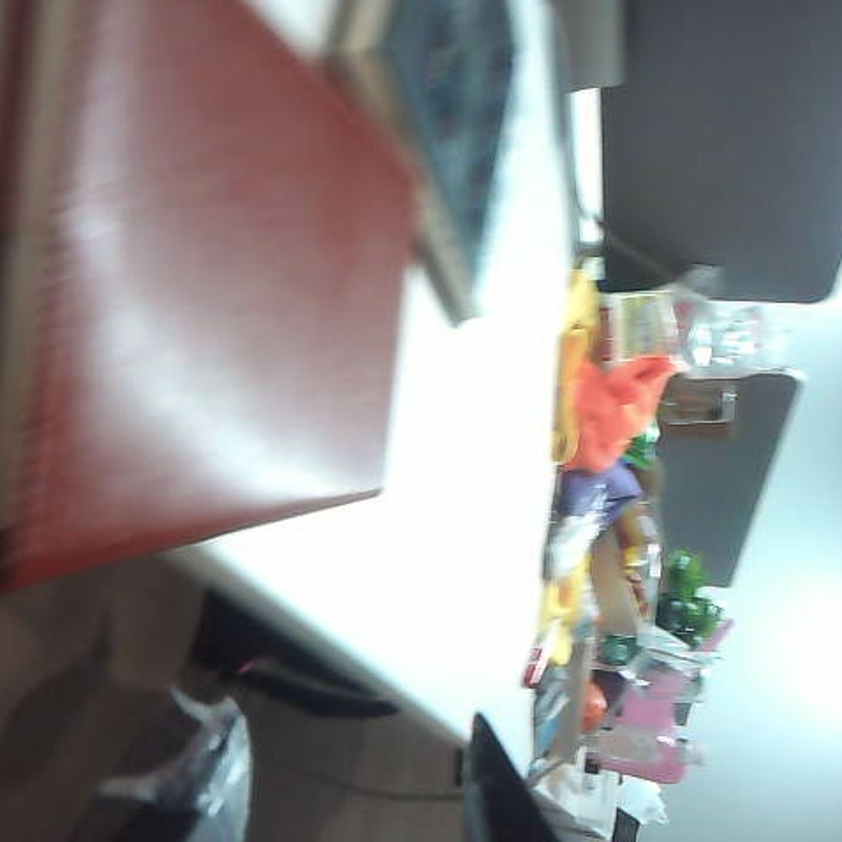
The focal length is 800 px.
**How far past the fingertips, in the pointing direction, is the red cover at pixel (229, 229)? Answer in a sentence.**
The approach-axis offset between the TCP and the red cover is 14.9 cm.

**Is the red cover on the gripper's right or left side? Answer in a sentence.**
Horizontally, the red cover is offset from the gripper to the left.

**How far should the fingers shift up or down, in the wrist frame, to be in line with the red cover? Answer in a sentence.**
The up/down offset of the red cover from the tool axis, in the tool frame, is 2.0 cm up.

